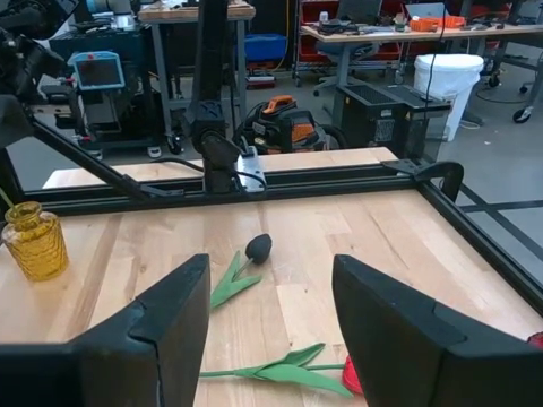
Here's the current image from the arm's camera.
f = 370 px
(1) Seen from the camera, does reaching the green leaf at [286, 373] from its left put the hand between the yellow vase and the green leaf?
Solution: yes
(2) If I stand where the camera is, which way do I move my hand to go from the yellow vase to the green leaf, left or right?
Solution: right
